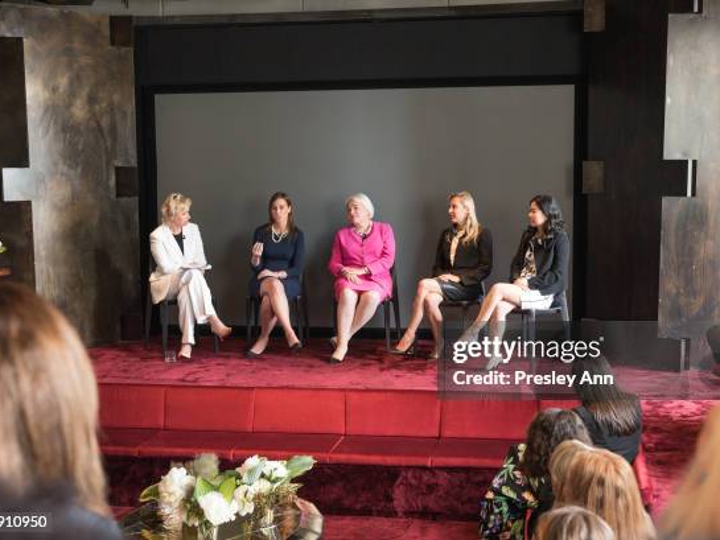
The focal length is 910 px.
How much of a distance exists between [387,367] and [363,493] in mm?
1198

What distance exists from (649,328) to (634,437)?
223cm

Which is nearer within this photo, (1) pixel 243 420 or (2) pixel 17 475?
(2) pixel 17 475

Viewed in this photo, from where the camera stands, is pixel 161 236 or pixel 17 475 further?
pixel 161 236

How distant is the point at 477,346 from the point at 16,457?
381 cm

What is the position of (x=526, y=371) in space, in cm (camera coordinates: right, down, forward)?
(84, 52, 463)

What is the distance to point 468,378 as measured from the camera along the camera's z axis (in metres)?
4.90

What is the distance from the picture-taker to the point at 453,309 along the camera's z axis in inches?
258

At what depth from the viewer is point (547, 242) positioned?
548 centimetres

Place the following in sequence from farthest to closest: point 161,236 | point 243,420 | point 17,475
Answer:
point 161,236 → point 243,420 → point 17,475

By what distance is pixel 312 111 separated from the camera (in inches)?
269

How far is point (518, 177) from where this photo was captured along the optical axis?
6635 millimetres

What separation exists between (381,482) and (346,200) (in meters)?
2.73

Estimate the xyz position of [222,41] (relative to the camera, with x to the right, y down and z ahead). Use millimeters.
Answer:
(-1018, -1693, 6779)

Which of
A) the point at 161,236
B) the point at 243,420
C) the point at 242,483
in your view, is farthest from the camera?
the point at 161,236

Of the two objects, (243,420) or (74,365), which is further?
(243,420)

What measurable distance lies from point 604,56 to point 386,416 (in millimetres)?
2920

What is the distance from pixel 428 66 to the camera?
21.6 feet

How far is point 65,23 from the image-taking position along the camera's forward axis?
6.29m

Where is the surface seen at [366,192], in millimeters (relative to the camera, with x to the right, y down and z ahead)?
(49, -581, 6820)

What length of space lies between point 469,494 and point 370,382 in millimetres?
998

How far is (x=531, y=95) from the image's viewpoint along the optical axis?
654 centimetres

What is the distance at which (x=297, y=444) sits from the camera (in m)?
4.73
